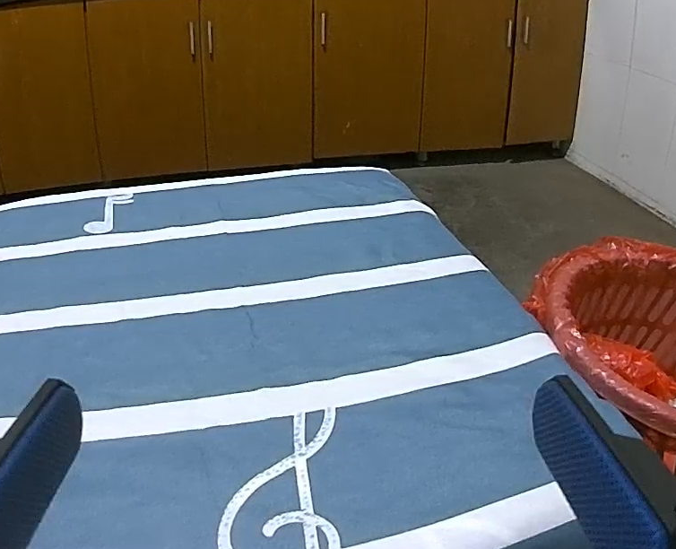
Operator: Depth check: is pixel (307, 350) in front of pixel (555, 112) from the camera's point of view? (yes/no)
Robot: yes
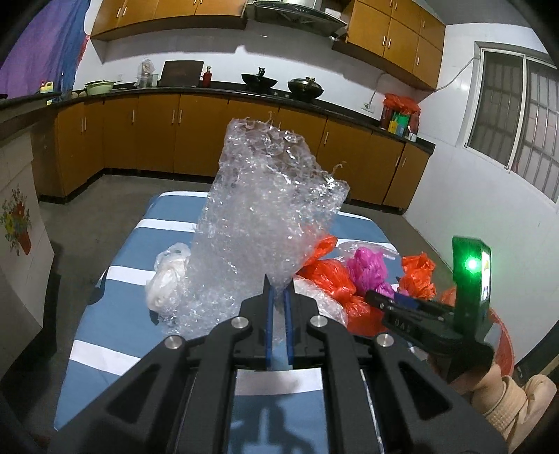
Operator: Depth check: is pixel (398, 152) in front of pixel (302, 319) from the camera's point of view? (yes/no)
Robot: no
